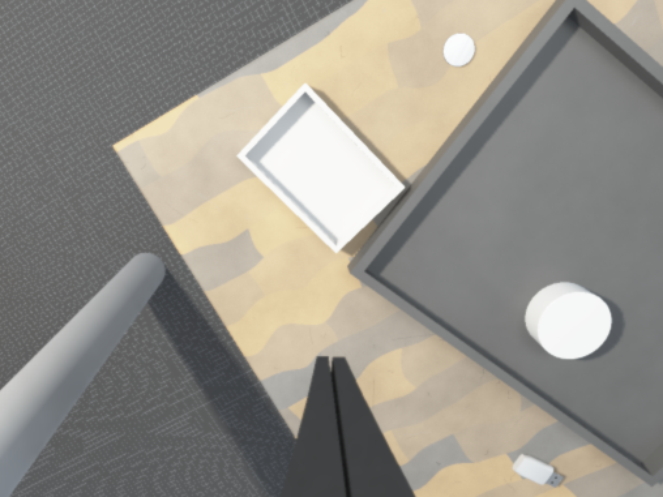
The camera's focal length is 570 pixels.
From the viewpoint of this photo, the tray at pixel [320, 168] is 16.1 inches away.
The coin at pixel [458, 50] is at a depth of 15.7 inches.
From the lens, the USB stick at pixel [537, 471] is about 18.8 inches away.
